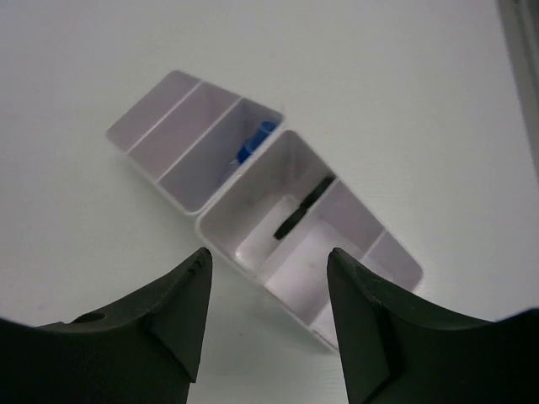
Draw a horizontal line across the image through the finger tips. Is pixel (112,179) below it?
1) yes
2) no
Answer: 2)
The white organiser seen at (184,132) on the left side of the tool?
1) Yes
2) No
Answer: 1)
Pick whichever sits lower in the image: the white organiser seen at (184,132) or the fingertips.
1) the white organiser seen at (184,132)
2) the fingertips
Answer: 2)
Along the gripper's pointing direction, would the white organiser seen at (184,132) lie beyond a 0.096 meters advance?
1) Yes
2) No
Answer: 1)
